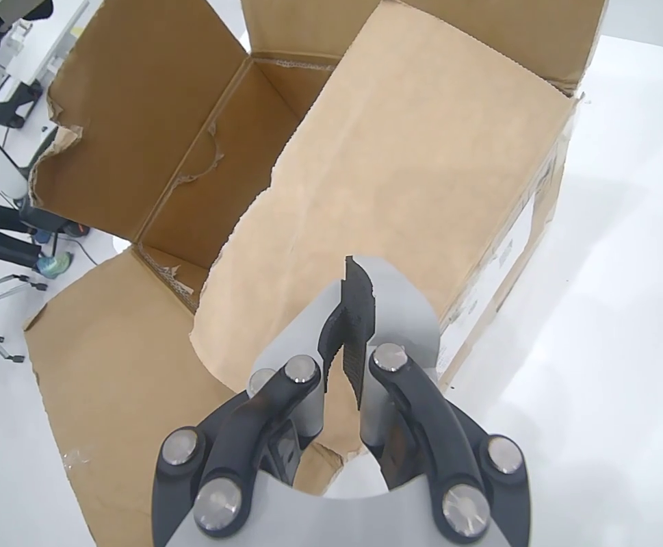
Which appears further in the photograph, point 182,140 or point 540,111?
point 182,140

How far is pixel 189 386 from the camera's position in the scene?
21.4 centimetres

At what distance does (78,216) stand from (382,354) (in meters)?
0.325

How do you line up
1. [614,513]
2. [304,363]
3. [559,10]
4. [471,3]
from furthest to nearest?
[614,513], [471,3], [559,10], [304,363]

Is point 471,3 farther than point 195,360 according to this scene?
No

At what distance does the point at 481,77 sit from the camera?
0.170 meters

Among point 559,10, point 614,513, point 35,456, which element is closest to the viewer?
point 559,10

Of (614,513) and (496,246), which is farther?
(614,513)

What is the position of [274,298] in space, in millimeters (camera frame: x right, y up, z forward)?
(-31, -13, 173)

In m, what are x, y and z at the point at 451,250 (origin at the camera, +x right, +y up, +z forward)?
(0.061, 0.012, 0.164)

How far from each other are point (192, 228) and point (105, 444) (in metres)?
0.234

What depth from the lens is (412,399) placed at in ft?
0.246

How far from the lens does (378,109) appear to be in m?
0.182

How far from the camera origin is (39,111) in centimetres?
282.5

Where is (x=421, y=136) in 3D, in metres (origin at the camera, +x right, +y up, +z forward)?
(0.048, 0.074, 0.174)

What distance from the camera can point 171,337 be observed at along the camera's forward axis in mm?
244

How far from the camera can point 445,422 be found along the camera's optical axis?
0.229ft

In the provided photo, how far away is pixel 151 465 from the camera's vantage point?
18.6 cm

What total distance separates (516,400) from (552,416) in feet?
0.098

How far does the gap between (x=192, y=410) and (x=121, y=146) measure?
240mm

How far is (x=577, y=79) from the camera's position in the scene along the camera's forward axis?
0.157m

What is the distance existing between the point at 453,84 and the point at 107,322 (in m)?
0.302

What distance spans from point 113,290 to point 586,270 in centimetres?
41.7
